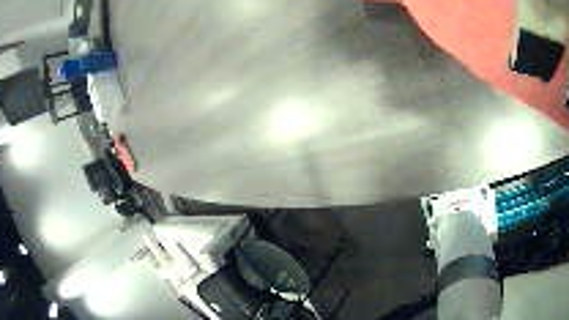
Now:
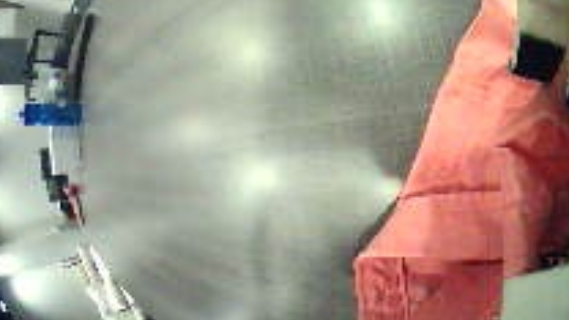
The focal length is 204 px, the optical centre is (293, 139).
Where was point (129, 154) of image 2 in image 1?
[172, 19]
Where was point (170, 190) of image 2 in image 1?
[211, 3]
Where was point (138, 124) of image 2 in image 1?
out of view
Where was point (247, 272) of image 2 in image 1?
[278, 7]
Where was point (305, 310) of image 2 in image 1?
[328, 7]
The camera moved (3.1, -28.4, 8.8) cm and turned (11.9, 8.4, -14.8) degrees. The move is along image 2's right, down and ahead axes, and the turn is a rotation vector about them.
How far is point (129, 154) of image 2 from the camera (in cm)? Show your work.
In image 1: (172, 19)
Lens distortion: too large to triangulate
Depth by eye ≈ 30.1 cm
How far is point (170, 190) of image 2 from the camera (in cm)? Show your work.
In image 1: (211, 3)
Lens distortion: too large to triangulate
Depth by eye ≈ 24.9 cm
